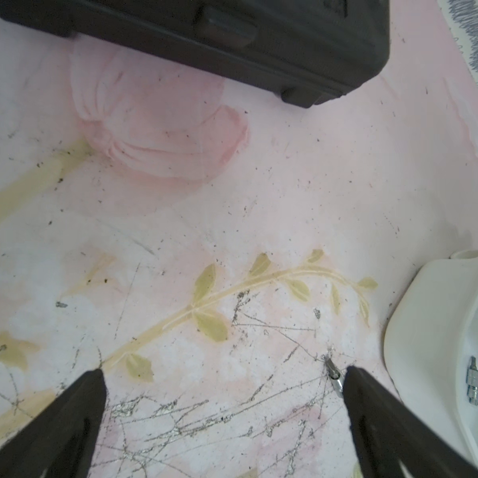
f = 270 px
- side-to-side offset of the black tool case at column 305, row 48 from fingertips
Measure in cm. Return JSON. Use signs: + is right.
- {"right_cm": 4.4}
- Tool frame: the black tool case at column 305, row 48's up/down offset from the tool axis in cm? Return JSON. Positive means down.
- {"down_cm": -10.6}
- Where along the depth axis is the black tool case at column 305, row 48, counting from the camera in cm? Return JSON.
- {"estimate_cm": 14.6}
